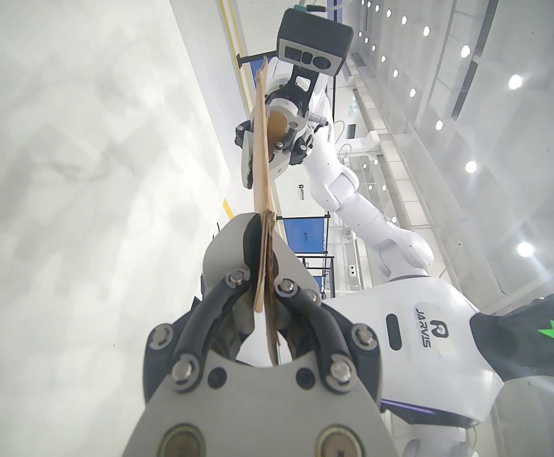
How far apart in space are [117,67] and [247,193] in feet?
8.27

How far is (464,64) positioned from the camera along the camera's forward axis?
10.531 feet

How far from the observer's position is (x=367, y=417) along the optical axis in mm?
50

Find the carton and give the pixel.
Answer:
[262, 172]

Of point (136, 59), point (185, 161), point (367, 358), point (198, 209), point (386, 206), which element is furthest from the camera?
point (386, 206)

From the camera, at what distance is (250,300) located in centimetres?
9.0

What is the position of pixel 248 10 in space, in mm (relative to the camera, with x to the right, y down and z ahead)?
(-180, -2410, 2091)

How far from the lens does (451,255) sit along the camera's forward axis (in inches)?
155.98

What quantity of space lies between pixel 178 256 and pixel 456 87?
215.59 inches

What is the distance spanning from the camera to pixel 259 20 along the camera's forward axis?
2.15m

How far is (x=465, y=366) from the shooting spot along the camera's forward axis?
0.34 m

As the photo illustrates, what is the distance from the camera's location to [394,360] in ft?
1.25

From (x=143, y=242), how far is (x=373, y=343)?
37.4 centimetres

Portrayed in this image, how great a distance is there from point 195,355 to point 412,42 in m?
6.81

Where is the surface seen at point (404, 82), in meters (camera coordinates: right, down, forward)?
(3.340, -3.577, 4.662)

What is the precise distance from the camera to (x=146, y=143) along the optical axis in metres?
0.35

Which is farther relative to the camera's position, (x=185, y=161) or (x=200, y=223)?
(x=200, y=223)

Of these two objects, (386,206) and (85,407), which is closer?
(85,407)
